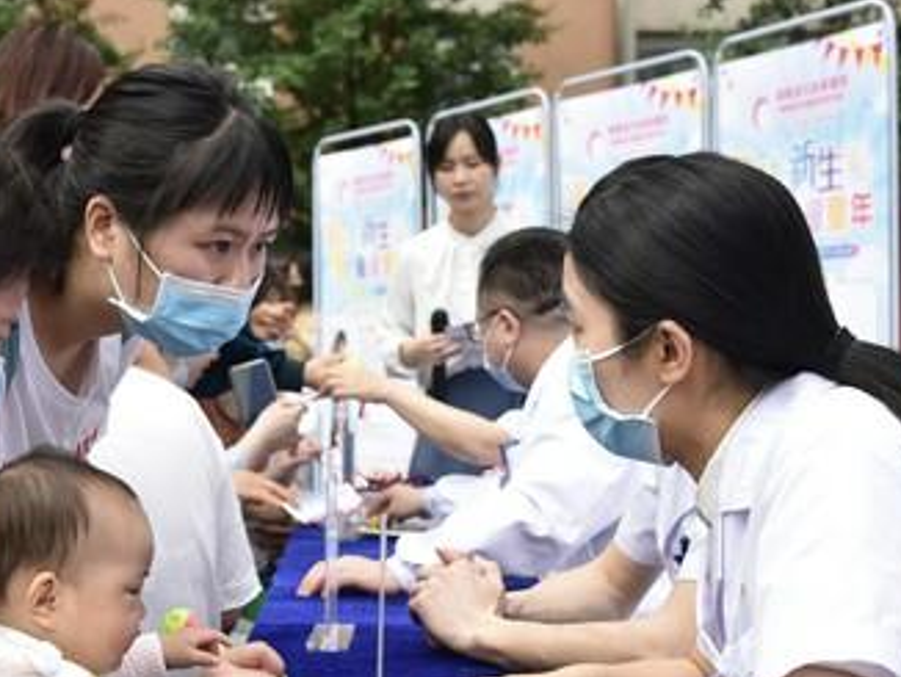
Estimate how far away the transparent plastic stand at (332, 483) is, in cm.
230.9
